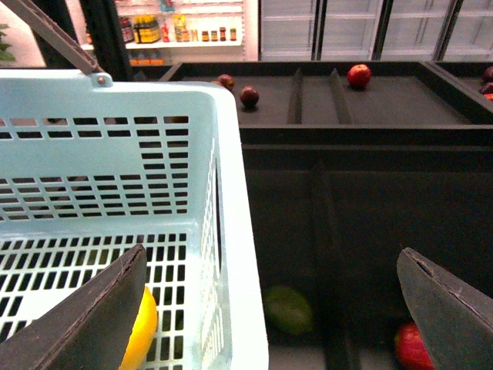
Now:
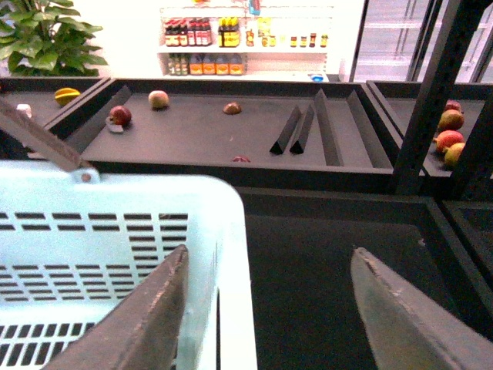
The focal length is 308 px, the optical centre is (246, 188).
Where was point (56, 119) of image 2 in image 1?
hidden
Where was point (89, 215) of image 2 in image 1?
[104, 119]
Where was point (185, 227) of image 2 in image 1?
[186, 131]
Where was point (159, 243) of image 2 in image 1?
[165, 150]
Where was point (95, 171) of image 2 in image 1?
[108, 75]
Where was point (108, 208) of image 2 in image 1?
[119, 111]
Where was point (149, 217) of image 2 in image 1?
[155, 121]
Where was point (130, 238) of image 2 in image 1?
[140, 144]
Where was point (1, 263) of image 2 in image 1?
[29, 175]
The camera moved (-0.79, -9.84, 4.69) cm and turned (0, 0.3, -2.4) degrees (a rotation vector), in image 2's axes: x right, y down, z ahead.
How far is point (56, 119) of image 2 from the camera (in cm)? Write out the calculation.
Same point in image 1: hidden, so can't triangulate
Depth by eye ≈ 109.4 cm
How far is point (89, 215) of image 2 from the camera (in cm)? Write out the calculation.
Same point in image 1: (104, 119)
Lens distortion: small
Without the rotation = (104, 119) rotated by (0, -0.3, 2.4) degrees = (105, 113)
Shift in y = 113 - 215 = -102 px
Pixels from centre = 113 - 188 = -75 px
Depth = (focal length × move down - pixels from centre × move ahead) / shift = (308 × (-9.84) - (-75) × 4.69) / (-102) = (-3030.72 - (-351.75)) / (-102) = -2678.97 / (-102) = 26.3 cm
